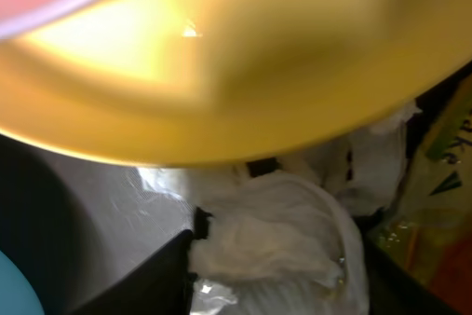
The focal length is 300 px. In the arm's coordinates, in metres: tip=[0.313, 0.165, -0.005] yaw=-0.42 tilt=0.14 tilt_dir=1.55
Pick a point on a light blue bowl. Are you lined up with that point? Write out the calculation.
Light blue bowl: at (4, 295)
Spot straight below the gripper: (266, 257)
Error right in the image ≈ -0.085 m
Error up in the image ≈ -0.015 m
Image right, in the arm's axes = (cos(yaw), sin(yaw)) = (cos(-0.42), sin(-0.42)) = (0.913, -0.408)
Image up, in the arm's axes = (-sin(yaw), cos(yaw)) = (0.408, 0.913)
Move = error right · image right + error up · image up = -0.085 · (0.913, -0.408) + (-0.015) · (0.408, 0.913) = (-0.084, 0.021) m
Target = tip + move = (0.313, 0.165) + (-0.084, 0.021) = (0.229, 0.186) m
Distance to move = √((-0.084)² + 0.021²) = 0.087 m
Lined up (within 0.02 m)? 0.087 ≥ 0.02, so no
